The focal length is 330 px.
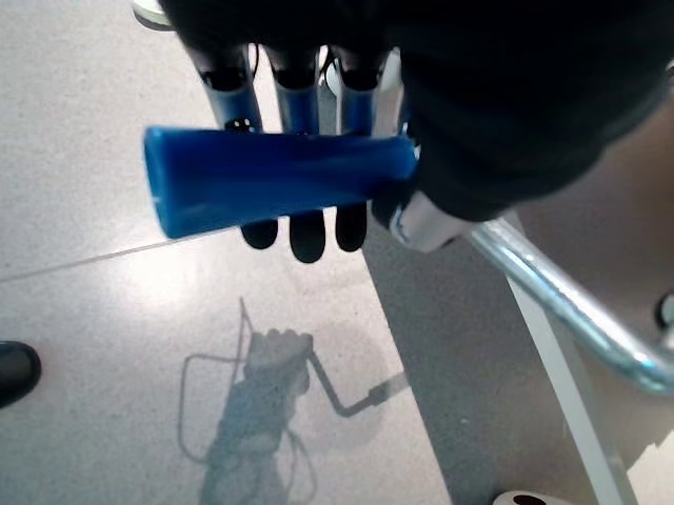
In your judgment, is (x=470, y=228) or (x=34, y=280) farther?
(x=34, y=280)

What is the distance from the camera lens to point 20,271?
37.5 centimetres

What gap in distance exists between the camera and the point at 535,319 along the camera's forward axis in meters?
0.405

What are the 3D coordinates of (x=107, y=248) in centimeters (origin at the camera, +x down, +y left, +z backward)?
(-2.7, 29.8, -41.4)

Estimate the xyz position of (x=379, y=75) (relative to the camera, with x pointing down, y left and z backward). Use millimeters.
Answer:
(-69, -12, -116)

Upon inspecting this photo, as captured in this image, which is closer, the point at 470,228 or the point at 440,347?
the point at 470,228

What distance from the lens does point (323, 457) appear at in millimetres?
423

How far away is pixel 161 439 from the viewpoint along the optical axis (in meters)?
0.376

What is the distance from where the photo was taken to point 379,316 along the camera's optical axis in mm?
505

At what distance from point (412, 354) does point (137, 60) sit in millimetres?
602

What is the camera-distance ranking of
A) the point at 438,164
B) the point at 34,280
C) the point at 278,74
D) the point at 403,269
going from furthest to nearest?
the point at 403,269, the point at 34,280, the point at 278,74, the point at 438,164

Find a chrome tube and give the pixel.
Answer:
(568, 305)

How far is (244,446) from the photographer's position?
399 millimetres

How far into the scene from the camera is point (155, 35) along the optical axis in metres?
0.508

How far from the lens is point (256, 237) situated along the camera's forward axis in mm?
128

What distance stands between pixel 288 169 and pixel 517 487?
23.76 inches

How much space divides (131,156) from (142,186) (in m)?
0.047

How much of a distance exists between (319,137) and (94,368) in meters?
0.417
